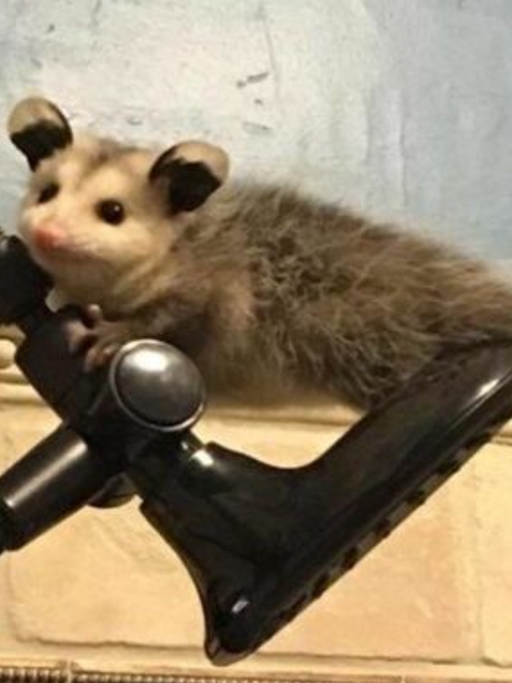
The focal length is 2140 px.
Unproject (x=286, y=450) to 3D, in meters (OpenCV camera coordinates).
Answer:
(0.02, 0.07, 1.34)

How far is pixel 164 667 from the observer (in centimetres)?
127

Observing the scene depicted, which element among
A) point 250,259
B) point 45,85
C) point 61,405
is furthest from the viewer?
point 45,85

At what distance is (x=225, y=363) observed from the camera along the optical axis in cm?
86

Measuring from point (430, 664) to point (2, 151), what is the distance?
17.6 inches

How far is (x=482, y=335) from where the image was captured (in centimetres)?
78

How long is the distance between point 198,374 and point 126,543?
23.7 inches

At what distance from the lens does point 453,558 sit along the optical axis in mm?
1361

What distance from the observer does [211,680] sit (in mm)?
1273

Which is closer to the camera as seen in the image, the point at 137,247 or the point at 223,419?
the point at 137,247

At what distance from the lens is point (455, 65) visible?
5.23ft

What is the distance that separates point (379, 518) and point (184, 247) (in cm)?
24

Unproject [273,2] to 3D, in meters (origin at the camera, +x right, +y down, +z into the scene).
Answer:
(0.01, -0.25, 1.57)

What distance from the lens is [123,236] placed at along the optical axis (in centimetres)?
89

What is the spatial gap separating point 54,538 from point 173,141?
334 millimetres

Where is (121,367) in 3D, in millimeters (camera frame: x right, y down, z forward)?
(-44, 8, 692)

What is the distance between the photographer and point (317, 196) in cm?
101

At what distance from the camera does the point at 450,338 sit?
2.62 feet

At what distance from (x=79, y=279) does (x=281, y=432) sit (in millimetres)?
459

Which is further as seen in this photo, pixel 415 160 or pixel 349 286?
pixel 415 160

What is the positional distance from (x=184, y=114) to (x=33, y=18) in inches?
4.9

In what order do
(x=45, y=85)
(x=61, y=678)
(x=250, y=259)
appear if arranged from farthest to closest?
(x=45, y=85)
(x=61, y=678)
(x=250, y=259)

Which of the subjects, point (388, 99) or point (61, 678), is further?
point (388, 99)
